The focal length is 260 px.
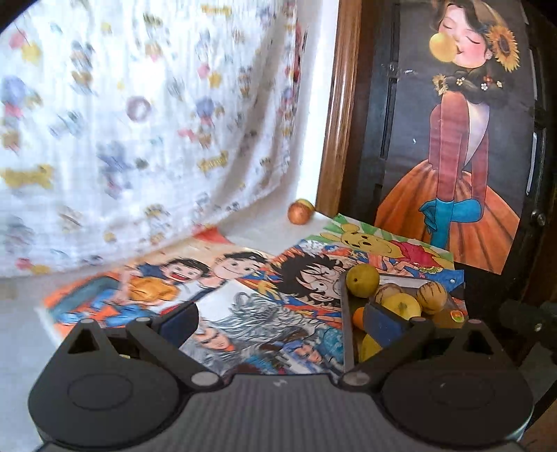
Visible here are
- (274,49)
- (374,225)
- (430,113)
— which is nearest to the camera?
(274,49)

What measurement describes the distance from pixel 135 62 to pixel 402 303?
0.457m

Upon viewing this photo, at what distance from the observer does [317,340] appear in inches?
10.95

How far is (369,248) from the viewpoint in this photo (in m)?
0.605

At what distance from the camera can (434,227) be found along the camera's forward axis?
2.763ft

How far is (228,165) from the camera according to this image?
1.491 ft

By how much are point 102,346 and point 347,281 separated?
358 mm

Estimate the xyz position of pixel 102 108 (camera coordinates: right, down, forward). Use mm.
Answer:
(-216, -161, 226)

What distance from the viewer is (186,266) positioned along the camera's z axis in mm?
410

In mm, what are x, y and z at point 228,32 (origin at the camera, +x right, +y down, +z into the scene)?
(-91, -367, 338)

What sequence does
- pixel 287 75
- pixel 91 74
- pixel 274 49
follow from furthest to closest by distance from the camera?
pixel 287 75 → pixel 274 49 → pixel 91 74

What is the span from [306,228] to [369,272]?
33.3cm

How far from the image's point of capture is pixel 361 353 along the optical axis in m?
0.241

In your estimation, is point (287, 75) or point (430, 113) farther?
point (430, 113)

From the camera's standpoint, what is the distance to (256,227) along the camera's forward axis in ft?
2.105

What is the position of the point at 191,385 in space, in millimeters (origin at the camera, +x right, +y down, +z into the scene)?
(-23, 37, 56)

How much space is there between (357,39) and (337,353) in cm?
83.6

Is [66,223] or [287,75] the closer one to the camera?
[66,223]

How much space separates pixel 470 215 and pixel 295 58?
0.800 metres

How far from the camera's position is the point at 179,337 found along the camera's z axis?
108 millimetres

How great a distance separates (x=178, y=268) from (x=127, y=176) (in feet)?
0.567

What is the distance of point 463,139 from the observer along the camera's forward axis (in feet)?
2.301

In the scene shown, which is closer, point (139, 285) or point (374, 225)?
point (139, 285)
